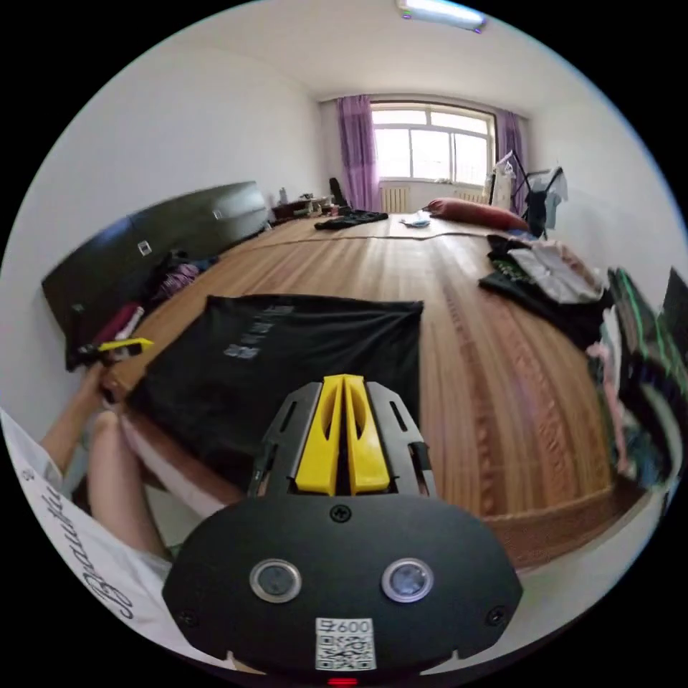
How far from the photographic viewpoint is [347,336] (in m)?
0.616

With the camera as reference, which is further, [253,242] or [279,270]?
[253,242]

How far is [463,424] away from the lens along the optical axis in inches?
14.58

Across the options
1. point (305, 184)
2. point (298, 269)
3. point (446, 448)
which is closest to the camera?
point (446, 448)

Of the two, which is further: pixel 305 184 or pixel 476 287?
pixel 305 184

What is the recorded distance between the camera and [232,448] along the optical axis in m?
0.410

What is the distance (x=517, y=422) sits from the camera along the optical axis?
1.044 feet

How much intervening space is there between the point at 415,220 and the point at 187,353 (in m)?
2.170

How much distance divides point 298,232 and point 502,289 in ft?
6.549

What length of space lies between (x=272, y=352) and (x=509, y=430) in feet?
2.157

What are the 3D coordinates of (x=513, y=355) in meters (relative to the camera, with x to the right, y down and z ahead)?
(0.470, 0.005, 0.431)

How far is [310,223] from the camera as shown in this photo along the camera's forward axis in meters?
2.276

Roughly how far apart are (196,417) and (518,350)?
928 mm

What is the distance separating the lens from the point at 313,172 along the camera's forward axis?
407.5 centimetres

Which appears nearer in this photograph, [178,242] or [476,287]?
[476,287]

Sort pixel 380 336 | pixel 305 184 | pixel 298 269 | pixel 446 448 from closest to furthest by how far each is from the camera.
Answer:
1. pixel 446 448
2. pixel 380 336
3. pixel 298 269
4. pixel 305 184

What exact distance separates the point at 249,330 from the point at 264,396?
1.027ft

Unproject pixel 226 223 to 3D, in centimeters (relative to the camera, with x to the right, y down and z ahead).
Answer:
(-159.4, -183.0, 222.6)

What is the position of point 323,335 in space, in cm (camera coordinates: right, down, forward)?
(-5.1, -6.0, 63.9)

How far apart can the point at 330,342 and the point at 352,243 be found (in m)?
1.039

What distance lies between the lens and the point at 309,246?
1.385m

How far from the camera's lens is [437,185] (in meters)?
4.396

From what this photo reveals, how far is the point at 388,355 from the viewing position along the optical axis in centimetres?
54.2
